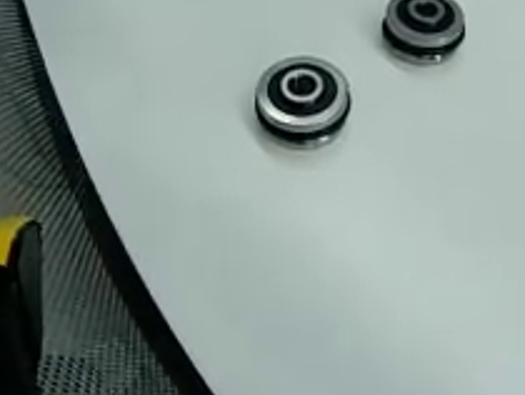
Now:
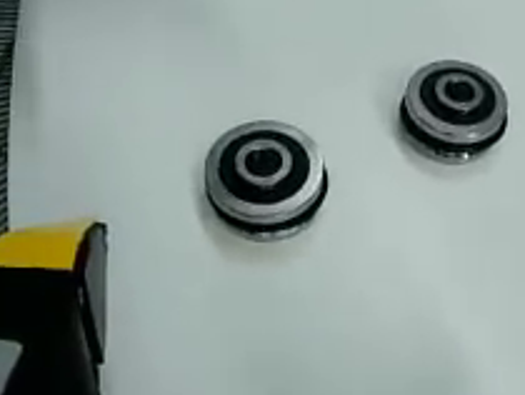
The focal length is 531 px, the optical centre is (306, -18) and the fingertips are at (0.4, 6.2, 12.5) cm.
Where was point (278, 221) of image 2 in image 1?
[322, 128]
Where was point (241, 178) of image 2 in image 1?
[288, 100]
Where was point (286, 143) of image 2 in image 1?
[315, 70]
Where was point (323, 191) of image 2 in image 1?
[349, 101]
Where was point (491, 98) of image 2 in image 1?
[450, 12]
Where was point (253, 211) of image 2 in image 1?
[302, 122]
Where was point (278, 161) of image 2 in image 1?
[313, 83]
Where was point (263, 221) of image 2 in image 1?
[310, 129]
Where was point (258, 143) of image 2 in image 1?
[294, 73]
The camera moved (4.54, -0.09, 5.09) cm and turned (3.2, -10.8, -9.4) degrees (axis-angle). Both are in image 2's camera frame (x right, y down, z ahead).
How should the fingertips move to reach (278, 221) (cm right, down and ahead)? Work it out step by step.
Same point in image 1: (322, 128)
Lens distortion: noticeable, but triangulation still works here
Without the rotation = (322, 128) rotated by (-3.2, 10.8, 9.4) degrees = (397, 173)
Shift in x = 397 − 278 = 119 px
Pixels from centre = 397 − 306 = 91 px
Depth = (focal length × move right − pixels from centre × move ahead) ÷ shift = (531 × 4.54 − 91 × 5.09) ÷ 119 = (2410.74 − 463.19) ÷ 119 = 1947.55 ÷ 119 = 16.4 cm
Right of the camera ≈ -0.9 cm
Down from the camera ≈ 7.9 cm
Offset = (right, down, depth) − fingertips = (-0.9, 7.9, 16.4) − (0.4, 6.2, 12.5) = (-1.3, 1.7, 3.9) cm
Is that point where the fingertips would close? no
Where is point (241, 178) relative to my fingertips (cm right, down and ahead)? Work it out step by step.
Same point in image 1: (288, 100)
Lens distortion: noticeable, but triangulation still works here
Without the rotation = (288, 100) rotated by (-3.2, 10.8, 9.4) degrees = (367, 136)
Shift in x = 367 − 241 = 126 px
Pixels from centre = 367 − 306 = 61 px
Depth = (focal length × move right − pixels from centre × move ahead) ÷ shift = (531 × 4.54 − 61 × 5.09) ÷ 126 = (2410.74 − 310.49) ÷ 126 = 2100.25 ÷ 126 = 16.7 cm
Right of the camera ≈ -2.2 cm
Down from the camera ≈ 6.5 cm
Offset = (right, down, depth) − fingertips = (-2.2, 6.5, 16.7) − (0.4, 6.2, 12.5) = (-2.6, 0.3, 4.2) cm
Is that point where the fingertips would close? no
